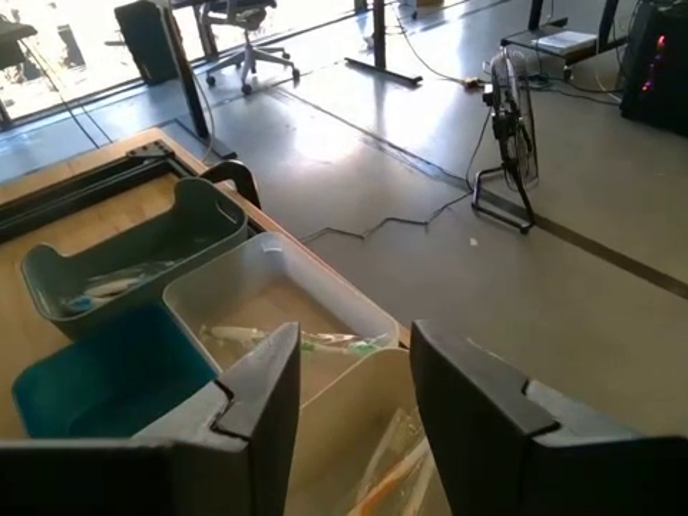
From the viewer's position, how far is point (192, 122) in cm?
268.6

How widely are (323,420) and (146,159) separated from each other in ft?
1.80

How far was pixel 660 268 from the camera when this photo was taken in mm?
1658

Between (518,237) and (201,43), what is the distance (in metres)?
2.85

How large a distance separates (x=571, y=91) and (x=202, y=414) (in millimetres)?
3268

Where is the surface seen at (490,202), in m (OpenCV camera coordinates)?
(0.624, -0.236, 2.014)

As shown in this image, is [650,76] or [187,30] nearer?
[650,76]

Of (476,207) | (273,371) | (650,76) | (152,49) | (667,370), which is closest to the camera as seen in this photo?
(273,371)

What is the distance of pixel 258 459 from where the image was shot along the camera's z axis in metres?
0.06

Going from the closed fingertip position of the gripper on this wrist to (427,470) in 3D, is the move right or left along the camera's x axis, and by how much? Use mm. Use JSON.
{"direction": "right", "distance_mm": 46}

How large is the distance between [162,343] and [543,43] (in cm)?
327.6

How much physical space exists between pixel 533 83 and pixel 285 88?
1.64 metres

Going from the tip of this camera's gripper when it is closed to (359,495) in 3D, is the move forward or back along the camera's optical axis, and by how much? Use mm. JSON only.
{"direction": "forward", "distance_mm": 195}

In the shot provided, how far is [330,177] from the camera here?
2.31m

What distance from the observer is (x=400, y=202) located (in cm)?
209.5

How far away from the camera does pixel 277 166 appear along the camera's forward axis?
2.43m

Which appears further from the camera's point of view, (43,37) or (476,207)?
(43,37)

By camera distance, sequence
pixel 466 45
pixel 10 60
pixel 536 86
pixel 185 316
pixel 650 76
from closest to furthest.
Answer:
pixel 185 316 < pixel 10 60 < pixel 650 76 < pixel 536 86 < pixel 466 45

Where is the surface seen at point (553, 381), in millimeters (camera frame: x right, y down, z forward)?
(601, 356, 1357)

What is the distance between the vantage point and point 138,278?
0.49m

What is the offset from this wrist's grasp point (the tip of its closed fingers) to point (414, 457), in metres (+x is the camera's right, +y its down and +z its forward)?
(0.037, 0.101, 0.169)

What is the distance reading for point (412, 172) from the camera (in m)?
2.27

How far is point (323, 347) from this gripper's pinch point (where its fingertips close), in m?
0.29

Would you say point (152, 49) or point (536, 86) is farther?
point (152, 49)

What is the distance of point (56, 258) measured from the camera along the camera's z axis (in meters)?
0.46

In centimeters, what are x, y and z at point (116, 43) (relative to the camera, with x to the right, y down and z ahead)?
(-164.9, -155.4, 323.5)

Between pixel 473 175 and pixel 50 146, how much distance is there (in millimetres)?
2559
